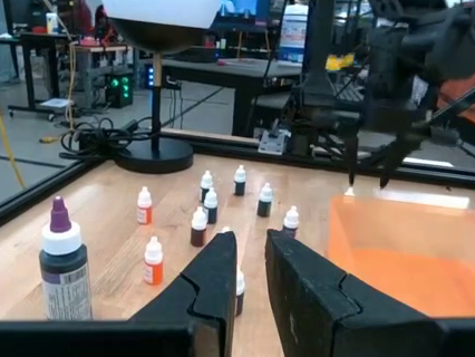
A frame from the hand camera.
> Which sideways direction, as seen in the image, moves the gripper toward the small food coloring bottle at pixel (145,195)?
Left.
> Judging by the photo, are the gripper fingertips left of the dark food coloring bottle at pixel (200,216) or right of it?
Right.
